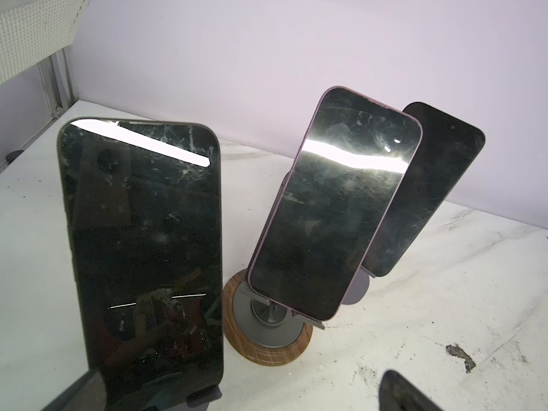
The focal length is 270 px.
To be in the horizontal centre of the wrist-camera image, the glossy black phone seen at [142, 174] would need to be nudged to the right.
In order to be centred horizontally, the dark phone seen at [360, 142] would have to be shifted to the left.
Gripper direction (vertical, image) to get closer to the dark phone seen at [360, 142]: up.
